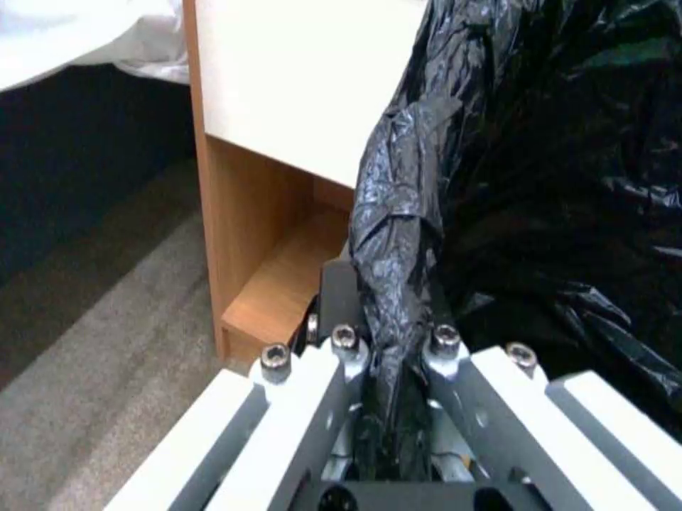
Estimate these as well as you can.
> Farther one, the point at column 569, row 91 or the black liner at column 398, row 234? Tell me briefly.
The point at column 569, row 91 is more distant.
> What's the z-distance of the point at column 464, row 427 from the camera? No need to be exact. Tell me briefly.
I'd estimate 0.09 m.
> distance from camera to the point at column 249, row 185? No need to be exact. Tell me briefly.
The depth is 0.48 m.
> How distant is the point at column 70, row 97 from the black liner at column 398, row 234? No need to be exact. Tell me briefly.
Around 0.40 m.
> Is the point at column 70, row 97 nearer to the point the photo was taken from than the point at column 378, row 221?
No
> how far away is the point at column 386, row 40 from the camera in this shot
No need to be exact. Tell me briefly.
The point at column 386, row 40 sits about 0.23 m away.
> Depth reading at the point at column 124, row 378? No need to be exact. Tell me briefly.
Maybe 0.51 m.
